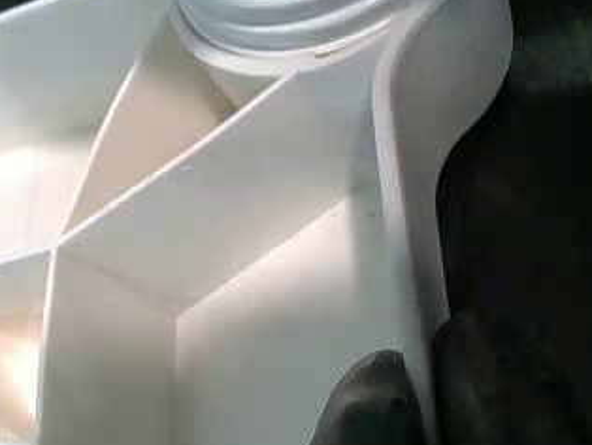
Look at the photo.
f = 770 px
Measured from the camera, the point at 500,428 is 0.065 m away.
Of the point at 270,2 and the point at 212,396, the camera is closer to the point at 270,2.
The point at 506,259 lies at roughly 0.122 m from the camera.
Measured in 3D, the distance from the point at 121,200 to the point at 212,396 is 0.039 m.
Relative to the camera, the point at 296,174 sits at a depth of 0.135 m.
